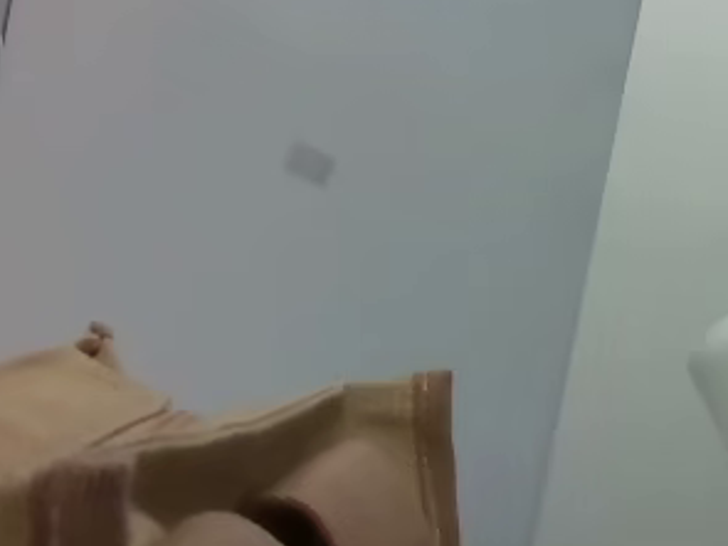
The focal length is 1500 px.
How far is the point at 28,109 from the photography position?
32.20 inches

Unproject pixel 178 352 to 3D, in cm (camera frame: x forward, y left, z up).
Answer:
(87.3, 10.6, -4.5)

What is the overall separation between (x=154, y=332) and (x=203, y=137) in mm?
115

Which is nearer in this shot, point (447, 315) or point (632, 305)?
point (447, 315)

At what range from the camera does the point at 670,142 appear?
68.73 inches

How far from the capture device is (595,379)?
1818 millimetres

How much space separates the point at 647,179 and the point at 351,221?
0.924 meters

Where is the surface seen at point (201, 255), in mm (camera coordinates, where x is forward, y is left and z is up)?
(869, 93, 10)

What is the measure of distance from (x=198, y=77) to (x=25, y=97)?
0.095 metres

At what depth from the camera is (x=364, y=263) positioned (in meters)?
0.911

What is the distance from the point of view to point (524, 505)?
98.7 centimetres

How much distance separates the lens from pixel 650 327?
1.799 meters

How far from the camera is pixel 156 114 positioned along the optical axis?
0.846 metres

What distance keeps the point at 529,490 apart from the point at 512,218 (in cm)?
18.2

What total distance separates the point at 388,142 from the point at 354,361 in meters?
0.136

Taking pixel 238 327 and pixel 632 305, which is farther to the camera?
pixel 632 305

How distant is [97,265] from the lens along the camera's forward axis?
33.31 inches

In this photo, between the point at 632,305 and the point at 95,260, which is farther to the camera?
the point at 632,305

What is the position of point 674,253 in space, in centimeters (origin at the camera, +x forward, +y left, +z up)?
(177.6, -37.1, 2.3)

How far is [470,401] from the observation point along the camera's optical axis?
958 millimetres

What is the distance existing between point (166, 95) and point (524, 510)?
36.3cm
